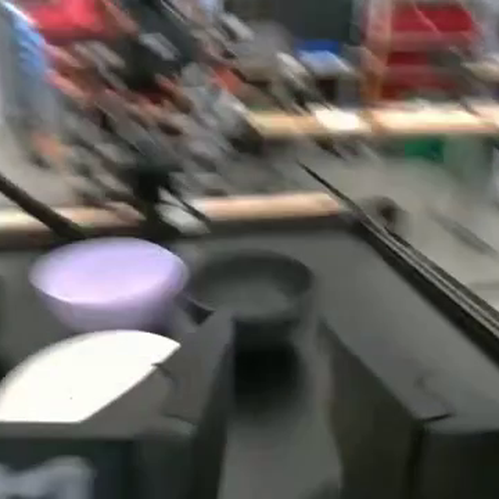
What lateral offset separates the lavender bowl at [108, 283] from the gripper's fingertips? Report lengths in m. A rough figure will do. That's 0.15 metres left.
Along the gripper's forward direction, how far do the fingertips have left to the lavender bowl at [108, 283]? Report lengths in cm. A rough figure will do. The lavender bowl at [108, 283] is 39 centimetres ahead.
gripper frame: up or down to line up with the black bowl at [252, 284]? Shift down.
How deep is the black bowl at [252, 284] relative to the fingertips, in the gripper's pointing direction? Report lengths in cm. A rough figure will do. I'd say 40 centimetres.
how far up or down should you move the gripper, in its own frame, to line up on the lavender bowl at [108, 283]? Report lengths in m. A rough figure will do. Shift 0.16 metres down.
